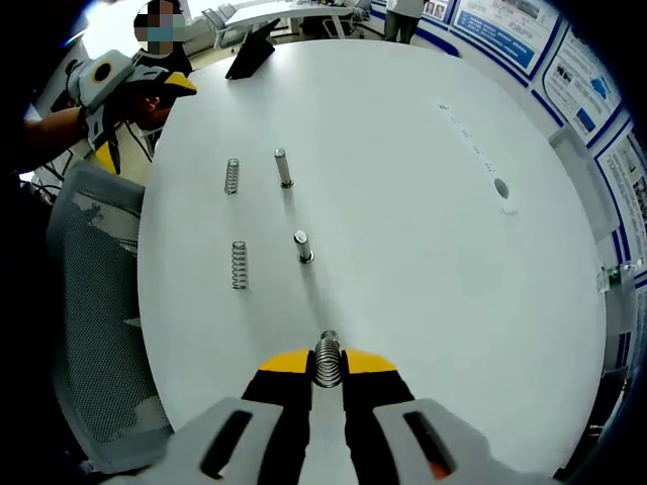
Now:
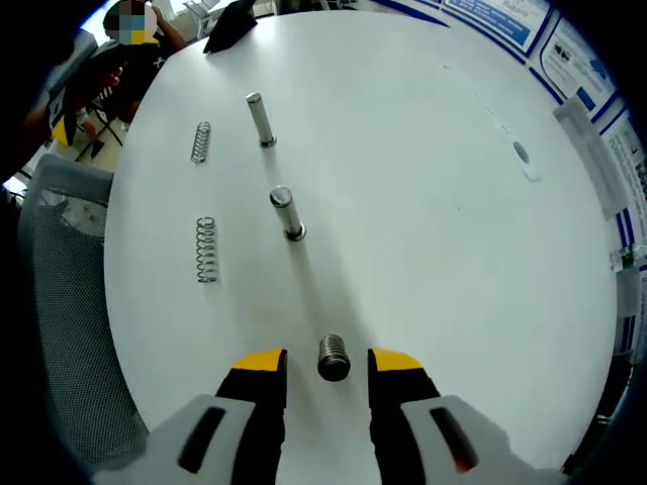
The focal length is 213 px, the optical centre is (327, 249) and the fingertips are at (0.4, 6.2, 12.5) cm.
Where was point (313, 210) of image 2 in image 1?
[320, 241]
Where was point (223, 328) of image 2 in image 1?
[250, 326]
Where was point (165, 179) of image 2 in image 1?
[199, 203]
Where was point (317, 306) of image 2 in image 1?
[324, 317]
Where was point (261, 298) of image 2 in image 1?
[280, 305]
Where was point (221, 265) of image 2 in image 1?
[250, 277]
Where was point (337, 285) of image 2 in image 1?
[336, 299]
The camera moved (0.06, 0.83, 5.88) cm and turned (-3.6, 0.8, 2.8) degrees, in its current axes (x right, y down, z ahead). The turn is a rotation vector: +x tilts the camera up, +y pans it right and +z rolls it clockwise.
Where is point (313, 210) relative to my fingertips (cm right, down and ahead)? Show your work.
Match in image 1: (320, 241)
Lens distortion: small
Corrected for the turn = (320, 241) rotated by (3.6, -0.8, -2.8) degrees = (316, 228)
Shift in y = 228 − 210 = 18 px
Pixels from centre = 228 − 249 = -21 px
Depth = (focal length × move down − pixels from centre × move ahead) ÷ shift = (213 × 0.83 − (-21) × 5.88) ÷ 18 = (176.79 − (-123.48)) ÷ 18 = 300.27 ÷ 18 = 16.7 cm
Right of the camera = (x − centre x) × depth ÷ focal length = (313 − 327) × 16.7 ÷ 213 = -1.1 cm
Down from the camera = (y − centre y) × depth ÷ focal length = (210 − 249) × 16.7 ÷ 213 = -3.1 cm
From the fingertips = (right, down, depth) − fingertips = (-1.1, -3.1, 16.7) − (0.4, 6.2, 12.5) = (-1.5, -9.3, 4.2) cm
Between the fingers? no
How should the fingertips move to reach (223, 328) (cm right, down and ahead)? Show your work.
Match in image 1: (250, 326)
Lens distortion: too large to triangulate
Estimated depth ≈ 14.1 cm
Right of the camera ≈ -7.9 cm
Down from the camera ≈ 6.1 cm
From the fingertips = (right, down, depth) − fingertips = (-7.9, 6.1, 14.1) − (0.4, 6.2, 12.5) = (-8.3, -0.1, 1.6) cm
Between the fingers? no
